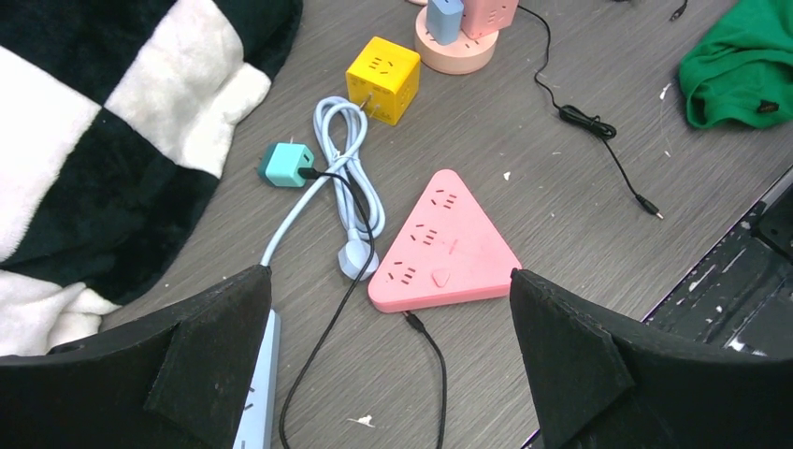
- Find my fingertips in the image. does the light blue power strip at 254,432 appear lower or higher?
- In the image, the light blue power strip at 254,432 appears lower than the fingertips.
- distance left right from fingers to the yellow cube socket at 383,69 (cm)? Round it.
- About 1 cm to the left, I think.
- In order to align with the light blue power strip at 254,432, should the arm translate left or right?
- Left, no doubt.
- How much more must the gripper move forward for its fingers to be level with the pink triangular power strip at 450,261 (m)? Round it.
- About 0.12 m.
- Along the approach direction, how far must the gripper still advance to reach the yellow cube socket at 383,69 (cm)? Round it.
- Roughly 31 cm.
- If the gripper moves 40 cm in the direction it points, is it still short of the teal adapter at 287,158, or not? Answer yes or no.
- no
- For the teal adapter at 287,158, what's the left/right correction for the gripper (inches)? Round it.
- Roughly 4 in to the left.
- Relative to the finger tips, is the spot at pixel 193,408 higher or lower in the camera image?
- The spot at pixel 193,408 is lower in the camera image.
